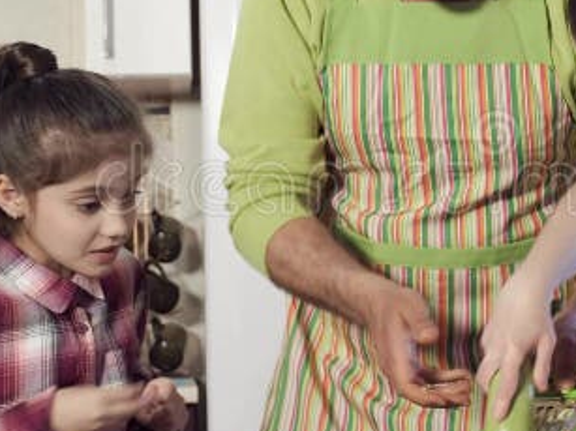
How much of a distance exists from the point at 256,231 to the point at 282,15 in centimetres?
22

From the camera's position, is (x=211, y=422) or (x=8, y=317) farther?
(x=211, y=422)

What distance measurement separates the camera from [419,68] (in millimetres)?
1653

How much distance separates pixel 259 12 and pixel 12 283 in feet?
1.23

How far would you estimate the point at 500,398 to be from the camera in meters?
1.31

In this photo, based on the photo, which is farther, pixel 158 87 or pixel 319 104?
pixel 158 87

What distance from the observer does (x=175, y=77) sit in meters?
3.25

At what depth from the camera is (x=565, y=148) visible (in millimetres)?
1688

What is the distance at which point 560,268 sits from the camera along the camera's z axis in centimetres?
146

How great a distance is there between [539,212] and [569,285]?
0.08 metres

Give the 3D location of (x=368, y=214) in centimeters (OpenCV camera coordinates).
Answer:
(8, 0, 169)

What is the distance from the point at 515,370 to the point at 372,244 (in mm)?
376

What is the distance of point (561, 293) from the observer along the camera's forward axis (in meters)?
1.65

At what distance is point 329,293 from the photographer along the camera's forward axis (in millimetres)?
1560

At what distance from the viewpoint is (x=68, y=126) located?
1814 millimetres

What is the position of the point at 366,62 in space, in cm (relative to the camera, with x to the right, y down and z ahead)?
(8, -15, 167)

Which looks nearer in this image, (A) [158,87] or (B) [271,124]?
(B) [271,124]

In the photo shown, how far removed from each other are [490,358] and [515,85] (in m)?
0.38

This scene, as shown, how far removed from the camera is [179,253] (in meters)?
3.45

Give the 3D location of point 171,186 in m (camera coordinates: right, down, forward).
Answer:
(-0.24, -0.06, 3.58)

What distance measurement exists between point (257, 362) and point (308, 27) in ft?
4.53
